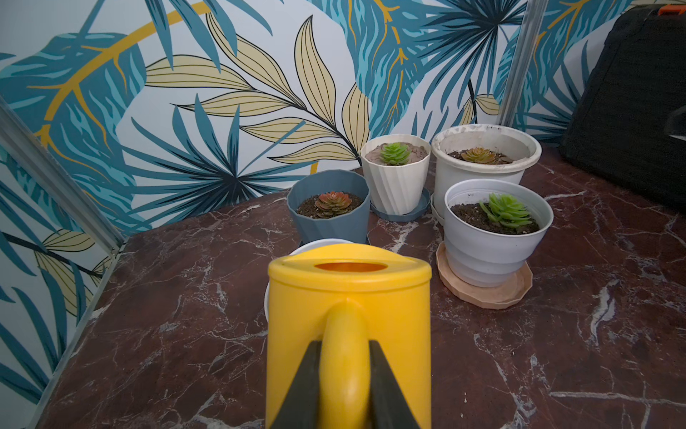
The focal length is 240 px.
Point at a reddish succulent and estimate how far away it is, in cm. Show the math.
Location: (332, 203)
Opposite edges: (318, 207), (351, 200)
Apparent span = √((351 - 318)² + (207 - 200)²) = 34 px
Actual span ≈ 5.7 cm
Distance from the camera = focal length · actual span / apparent span = 240 · 5.7 / 34 = 40.2 cm
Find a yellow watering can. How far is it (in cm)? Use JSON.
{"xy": [348, 340], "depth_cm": 7.9}
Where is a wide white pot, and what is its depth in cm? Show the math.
Location: (487, 255)
Opposite edges: (498, 180), (498, 285)
Apparent span = 285 - 180 = 105 px
Actual span ≈ 15.0 cm
Distance from the camera = focal length · actual span / apparent span = 240 · 15.0 / 105 = 34.3 cm
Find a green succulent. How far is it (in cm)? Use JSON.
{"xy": [508, 213], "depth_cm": 32.3}
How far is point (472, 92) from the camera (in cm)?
75.0
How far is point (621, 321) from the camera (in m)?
0.317
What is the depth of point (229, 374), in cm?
32.1
